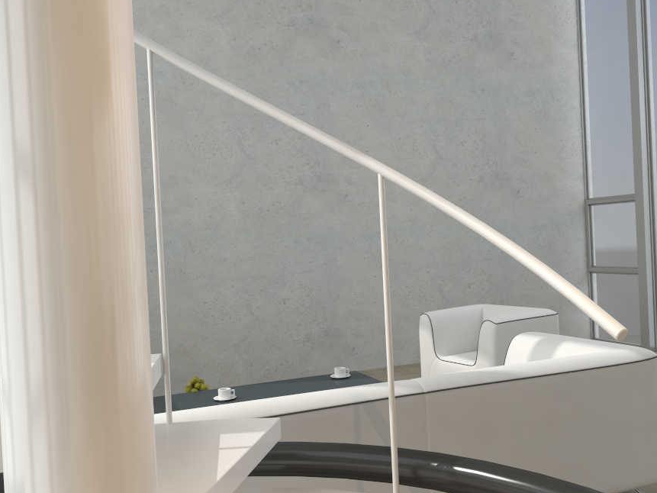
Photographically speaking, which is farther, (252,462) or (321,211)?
(321,211)

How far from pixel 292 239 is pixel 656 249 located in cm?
371

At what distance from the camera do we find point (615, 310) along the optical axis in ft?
24.3

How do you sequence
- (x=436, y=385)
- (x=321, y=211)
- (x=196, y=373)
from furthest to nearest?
(x=321, y=211) > (x=196, y=373) > (x=436, y=385)

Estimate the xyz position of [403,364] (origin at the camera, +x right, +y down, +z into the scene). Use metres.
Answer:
(0.76, 1.19, 6.83)

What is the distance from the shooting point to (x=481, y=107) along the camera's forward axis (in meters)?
7.20

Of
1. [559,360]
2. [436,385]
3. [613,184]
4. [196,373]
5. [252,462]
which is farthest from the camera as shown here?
[613,184]

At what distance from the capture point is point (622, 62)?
714 centimetres

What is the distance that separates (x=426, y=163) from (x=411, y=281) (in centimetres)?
122

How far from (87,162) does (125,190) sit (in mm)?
64

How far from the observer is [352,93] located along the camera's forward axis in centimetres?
665

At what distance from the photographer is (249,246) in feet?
20.5

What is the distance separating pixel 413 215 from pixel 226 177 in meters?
1.96

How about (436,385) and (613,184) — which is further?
(613,184)

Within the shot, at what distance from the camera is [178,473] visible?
1.51m

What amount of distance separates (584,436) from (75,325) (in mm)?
2659

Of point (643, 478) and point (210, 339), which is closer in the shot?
point (643, 478)

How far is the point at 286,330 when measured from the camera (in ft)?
20.9

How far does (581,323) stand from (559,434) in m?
5.10

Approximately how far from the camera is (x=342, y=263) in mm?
6598

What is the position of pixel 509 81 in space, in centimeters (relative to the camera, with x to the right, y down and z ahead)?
(197, -179, 733)

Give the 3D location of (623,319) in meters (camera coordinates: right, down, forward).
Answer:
(3.20, 0.79, 7.30)

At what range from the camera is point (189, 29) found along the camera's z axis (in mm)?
6075
